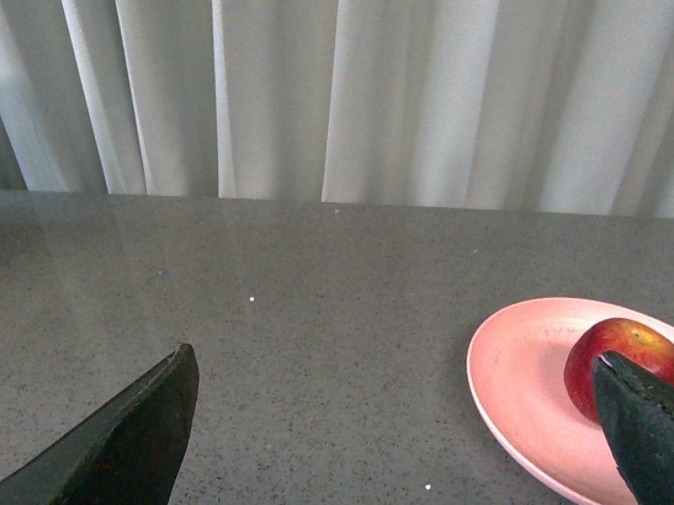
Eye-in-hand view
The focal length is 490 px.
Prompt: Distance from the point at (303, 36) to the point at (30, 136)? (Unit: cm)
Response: 42cm

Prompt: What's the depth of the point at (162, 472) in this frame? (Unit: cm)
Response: 9cm

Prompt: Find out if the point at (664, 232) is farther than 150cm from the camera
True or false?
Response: false

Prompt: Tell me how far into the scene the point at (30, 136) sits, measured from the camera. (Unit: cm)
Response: 71cm

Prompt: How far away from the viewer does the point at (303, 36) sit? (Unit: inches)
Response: 25in

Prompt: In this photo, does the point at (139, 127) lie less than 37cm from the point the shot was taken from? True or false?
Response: false

